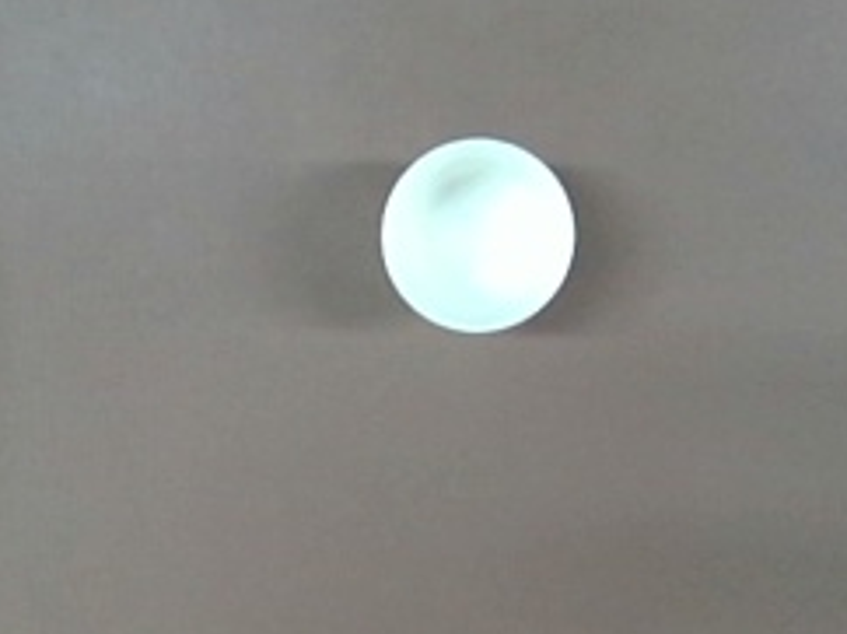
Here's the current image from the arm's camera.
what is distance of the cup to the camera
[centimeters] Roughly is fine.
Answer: approx. 58 centimeters
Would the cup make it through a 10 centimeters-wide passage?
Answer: yes
